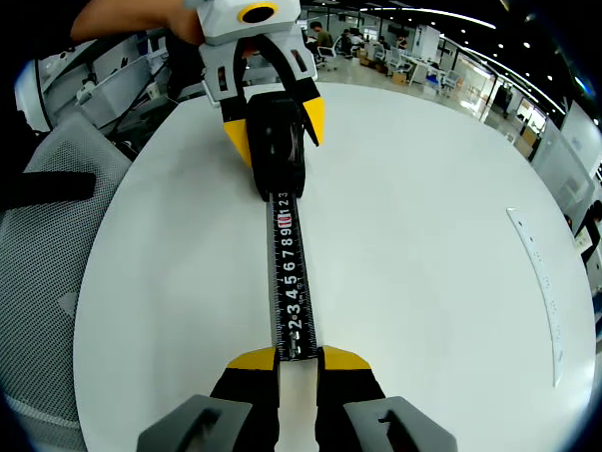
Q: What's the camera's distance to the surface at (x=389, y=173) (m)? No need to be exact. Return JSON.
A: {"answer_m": 0.22}
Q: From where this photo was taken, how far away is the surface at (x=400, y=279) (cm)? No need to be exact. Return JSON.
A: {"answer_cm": 15}
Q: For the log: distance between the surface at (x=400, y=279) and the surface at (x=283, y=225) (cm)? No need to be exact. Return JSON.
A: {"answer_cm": 10}
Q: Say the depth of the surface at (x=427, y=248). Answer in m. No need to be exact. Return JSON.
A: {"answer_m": 0.17}
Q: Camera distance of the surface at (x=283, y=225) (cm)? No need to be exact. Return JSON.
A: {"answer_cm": 17}
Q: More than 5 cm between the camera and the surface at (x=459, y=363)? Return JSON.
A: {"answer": true}
